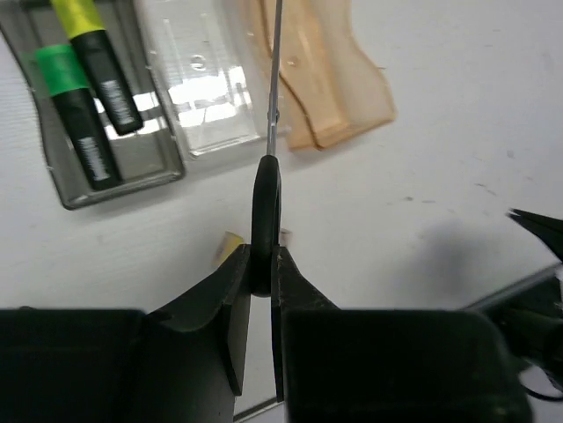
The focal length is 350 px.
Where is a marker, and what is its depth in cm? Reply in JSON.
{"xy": [79, 17], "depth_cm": 24.6}
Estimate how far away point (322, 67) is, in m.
0.332
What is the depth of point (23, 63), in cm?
21.7
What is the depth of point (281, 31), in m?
0.315
